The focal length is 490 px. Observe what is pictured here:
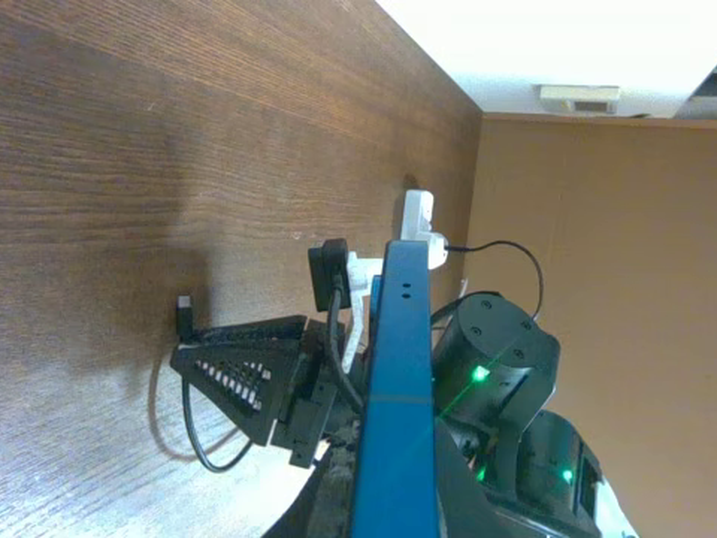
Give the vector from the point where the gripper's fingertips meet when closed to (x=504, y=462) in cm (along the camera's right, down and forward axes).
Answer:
(8.0, 8.3, 19.1)

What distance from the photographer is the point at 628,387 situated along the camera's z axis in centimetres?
91.2

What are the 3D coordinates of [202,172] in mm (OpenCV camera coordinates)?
(-104, -65, 339)

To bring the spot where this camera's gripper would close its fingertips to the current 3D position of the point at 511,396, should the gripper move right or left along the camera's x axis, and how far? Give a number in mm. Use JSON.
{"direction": "right", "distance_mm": 81}

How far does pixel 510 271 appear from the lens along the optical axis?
1.018 meters

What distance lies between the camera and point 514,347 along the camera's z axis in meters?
0.267

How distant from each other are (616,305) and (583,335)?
3.47 inches

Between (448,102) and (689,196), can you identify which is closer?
(448,102)

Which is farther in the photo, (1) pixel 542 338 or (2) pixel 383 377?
(1) pixel 542 338

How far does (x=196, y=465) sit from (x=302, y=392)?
5.34 inches

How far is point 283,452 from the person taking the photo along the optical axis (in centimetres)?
48.8

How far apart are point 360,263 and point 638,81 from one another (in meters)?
0.617

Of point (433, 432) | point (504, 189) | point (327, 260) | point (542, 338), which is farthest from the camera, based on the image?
point (504, 189)

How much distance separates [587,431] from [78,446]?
3.080 ft

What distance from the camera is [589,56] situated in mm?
600

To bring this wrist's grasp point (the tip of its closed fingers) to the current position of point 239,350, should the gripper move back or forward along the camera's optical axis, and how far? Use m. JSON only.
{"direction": "forward", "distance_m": 0.211}

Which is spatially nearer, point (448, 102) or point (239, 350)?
point (239, 350)

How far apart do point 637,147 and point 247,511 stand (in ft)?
2.967

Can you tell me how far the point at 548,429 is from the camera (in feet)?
1.031

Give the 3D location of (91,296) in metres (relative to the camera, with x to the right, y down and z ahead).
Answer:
(-0.146, 0.015, 0.281)

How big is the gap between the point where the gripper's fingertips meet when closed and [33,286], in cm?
23.1

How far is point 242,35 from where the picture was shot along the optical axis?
0.352 metres

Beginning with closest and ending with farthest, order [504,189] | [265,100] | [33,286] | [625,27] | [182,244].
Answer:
1. [33,286]
2. [182,244]
3. [265,100]
4. [625,27]
5. [504,189]

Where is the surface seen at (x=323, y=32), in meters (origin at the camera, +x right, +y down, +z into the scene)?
(-0.031, -0.213, 0.440)

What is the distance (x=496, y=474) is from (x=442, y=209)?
62.3 cm

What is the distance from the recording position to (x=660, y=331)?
88.1 cm

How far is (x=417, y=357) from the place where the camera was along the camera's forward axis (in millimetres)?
95
